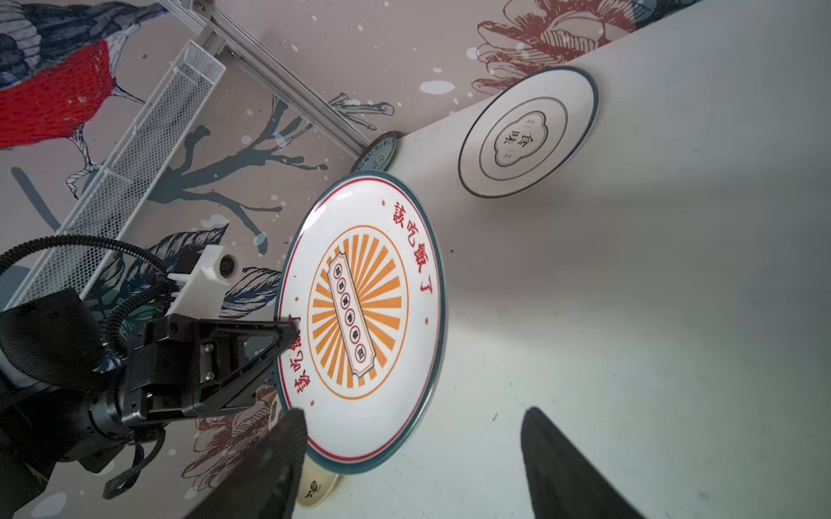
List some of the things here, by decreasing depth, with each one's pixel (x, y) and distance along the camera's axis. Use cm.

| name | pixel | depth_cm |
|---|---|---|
| white metal rack | [107, 207] | 42.5 |
| beige bowl | [316, 482] | 39.3 |

